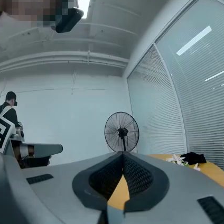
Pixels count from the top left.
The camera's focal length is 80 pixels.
Does the spot at (x=64, y=78) or the spot at (x=170, y=130) sit farther from the camera?
the spot at (x=64, y=78)

So how far away from us is the spot at (x=58, y=66) in this picture?
2.02 m

what is distance of the spot at (x=106, y=55) to the camera
1.71 m

If you measured straight from the spot at (x=58, y=66) to the spot at (x=60, y=110) with a ruler, what would you get?
1.42 m

Based on this photo, what's the distance between the spot at (x=75, y=56) and the spot at (x=161, y=79)?
1.97 m

